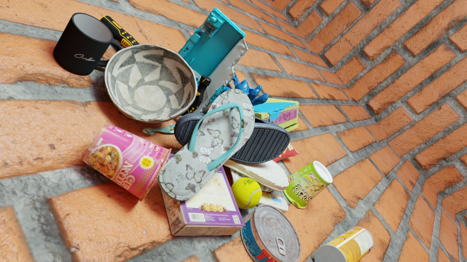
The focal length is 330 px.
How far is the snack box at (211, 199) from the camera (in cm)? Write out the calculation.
Edge pixels: (169, 226), (235, 201)
Physical size across the view ≈ 13.3 cm
Size in pixels = sqrt((235 - 169)^2 + (226 - 201)^2) = 71 px
Depth = focal length * physical size / size in pixels = 330 * 13.3 / 71 = 61.8 cm
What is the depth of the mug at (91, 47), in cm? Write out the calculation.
Edge pixels: (69, 19), (122, 48)
Physical size across the view ≈ 11.7 cm
Size in pixels = sqrt((122 - 69)^2 + (48 - 19)^2) = 60 px
Depth = focal length * physical size / size in pixels = 330 * 11.7 / 60 = 64.3 cm
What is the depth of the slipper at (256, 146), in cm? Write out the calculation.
Edge pixels: (174, 135), (288, 143)
Physical size across the view ≈ 24.8 cm
Size in pixels = sqrt((288 - 174)^2 + (143 - 135)^2) = 114 px
Depth = focal length * physical size / size in pixels = 330 * 24.8 / 114 = 71.8 cm
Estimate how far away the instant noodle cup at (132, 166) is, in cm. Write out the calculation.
Edge pixels: (96, 135), (157, 176)
Physical size across the view ≈ 11.7 cm
Size in pixels = sqrt((157 - 96)^2 + (176 - 135)^2) = 73 px
Depth = focal length * physical size / size in pixels = 330 * 11.7 / 73 = 52.9 cm
